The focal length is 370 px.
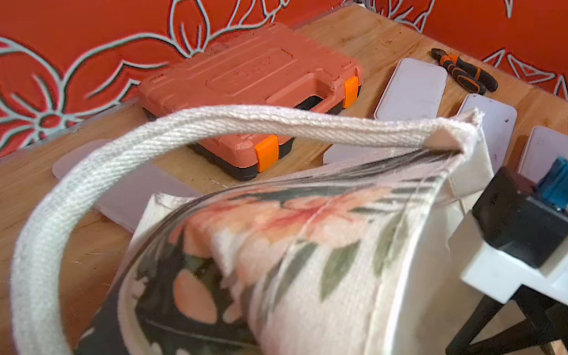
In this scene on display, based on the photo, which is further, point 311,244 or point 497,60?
point 497,60

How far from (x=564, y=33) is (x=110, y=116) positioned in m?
0.797

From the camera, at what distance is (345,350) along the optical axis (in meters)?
0.075

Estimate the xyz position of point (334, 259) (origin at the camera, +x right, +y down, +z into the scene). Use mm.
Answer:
(13, 19, 92)

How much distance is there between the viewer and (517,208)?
0.125 m

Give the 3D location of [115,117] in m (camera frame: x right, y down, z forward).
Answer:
(-0.217, -0.072, 0.603)

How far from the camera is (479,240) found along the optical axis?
141 millimetres

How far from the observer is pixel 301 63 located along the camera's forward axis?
0.595 m

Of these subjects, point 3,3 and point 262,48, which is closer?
point 3,3

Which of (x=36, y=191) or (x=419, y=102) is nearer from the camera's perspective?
(x=36, y=191)

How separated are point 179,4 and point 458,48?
581 mm

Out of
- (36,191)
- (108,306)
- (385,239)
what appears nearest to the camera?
(385,239)

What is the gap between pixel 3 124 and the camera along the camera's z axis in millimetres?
567

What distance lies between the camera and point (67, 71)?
592 millimetres

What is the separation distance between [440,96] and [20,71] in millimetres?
557

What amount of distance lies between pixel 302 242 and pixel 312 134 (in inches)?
2.72

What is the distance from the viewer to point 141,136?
0.183 m

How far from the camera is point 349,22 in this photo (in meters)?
0.839

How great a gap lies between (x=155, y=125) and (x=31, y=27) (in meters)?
0.452

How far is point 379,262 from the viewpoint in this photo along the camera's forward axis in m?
0.085

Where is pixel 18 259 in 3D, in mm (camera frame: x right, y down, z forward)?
(-95, 31, 167)

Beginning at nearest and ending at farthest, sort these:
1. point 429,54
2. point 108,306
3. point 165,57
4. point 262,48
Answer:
point 108,306
point 262,48
point 165,57
point 429,54

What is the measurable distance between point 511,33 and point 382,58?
292 millimetres
